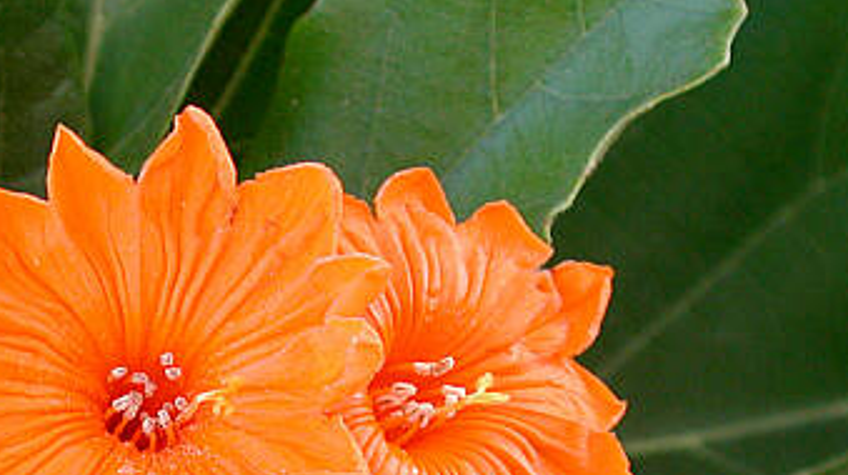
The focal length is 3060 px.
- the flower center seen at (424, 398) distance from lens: 275 mm
